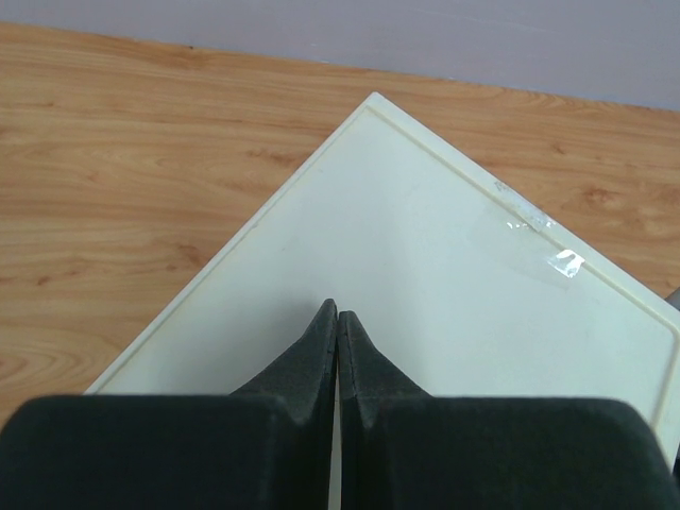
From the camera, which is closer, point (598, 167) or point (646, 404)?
point (646, 404)

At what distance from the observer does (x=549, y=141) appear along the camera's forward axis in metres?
0.553

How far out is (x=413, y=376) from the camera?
0.151 meters

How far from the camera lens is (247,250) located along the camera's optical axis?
156 millimetres

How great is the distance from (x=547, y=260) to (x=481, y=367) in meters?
0.052

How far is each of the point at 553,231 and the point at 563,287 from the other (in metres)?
0.023

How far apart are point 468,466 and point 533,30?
1.875 feet

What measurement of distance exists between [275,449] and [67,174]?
1.445 feet

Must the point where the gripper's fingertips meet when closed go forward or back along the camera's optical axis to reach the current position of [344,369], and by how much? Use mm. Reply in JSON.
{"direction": "back", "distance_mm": 53}

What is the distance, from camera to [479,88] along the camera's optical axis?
0.561 m

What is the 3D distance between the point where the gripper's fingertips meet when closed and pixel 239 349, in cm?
3.4

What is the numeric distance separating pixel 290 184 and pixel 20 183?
1.107ft

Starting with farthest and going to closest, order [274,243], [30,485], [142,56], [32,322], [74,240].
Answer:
[142,56]
[74,240]
[32,322]
[274,243]
[30,485]

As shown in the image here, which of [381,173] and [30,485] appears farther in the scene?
[381,173]

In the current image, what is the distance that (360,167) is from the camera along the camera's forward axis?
17.6cm

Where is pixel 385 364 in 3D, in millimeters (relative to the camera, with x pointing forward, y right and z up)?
(96, 9, -23)

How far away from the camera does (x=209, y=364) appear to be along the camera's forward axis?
14.1 centimetres

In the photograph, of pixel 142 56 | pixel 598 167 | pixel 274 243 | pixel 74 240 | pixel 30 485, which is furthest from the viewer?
pixel 598 167

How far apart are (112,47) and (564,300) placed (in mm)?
484

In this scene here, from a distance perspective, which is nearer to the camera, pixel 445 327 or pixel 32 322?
pixel 445 327

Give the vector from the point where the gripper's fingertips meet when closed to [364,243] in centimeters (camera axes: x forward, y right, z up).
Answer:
(1.6, 0.8, 2.4)

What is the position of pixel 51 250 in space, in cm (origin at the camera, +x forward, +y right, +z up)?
(37.1, -23.4, 0.4)

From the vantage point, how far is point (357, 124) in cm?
18.2

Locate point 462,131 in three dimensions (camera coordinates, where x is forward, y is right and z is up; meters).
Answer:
(0.526, 0.141, 0.142)

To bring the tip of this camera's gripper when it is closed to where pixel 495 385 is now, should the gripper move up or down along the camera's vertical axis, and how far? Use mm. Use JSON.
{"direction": "down", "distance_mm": 25}

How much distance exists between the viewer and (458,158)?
0.183 meters

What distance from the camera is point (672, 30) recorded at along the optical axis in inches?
20.01
